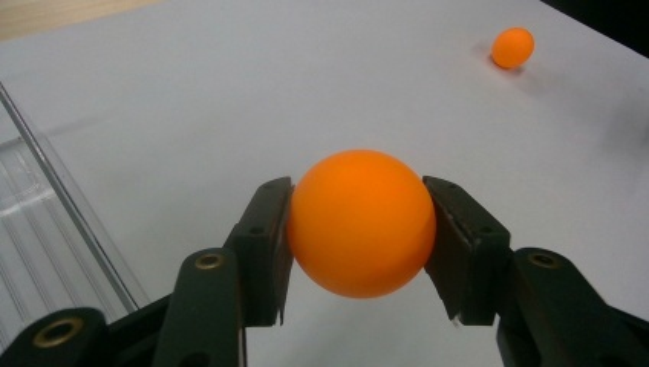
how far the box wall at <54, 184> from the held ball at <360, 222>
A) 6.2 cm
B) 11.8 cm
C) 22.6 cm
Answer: C
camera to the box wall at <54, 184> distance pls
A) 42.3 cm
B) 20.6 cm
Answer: B
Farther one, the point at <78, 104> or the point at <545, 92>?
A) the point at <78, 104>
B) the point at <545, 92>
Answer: B
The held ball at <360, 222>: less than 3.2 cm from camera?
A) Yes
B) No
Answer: B
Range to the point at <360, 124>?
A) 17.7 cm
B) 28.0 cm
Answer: B
